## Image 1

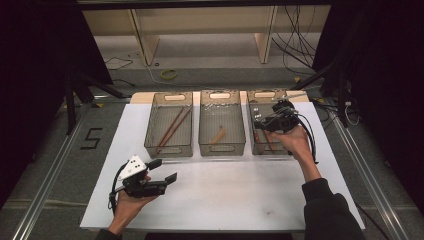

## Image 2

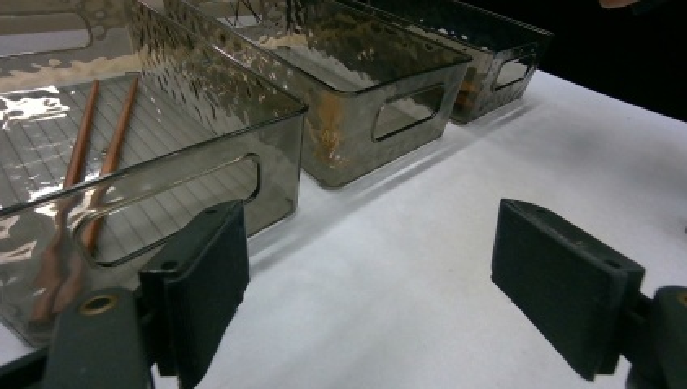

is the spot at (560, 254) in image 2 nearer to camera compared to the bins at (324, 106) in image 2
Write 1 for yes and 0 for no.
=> 1
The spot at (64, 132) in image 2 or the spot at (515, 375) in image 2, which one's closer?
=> spot at (515, 375) in image 2
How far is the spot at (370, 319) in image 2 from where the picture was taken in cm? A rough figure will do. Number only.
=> 18
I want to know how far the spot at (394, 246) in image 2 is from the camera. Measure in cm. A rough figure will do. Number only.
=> 22
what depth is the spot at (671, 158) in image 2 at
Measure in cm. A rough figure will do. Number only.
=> 37
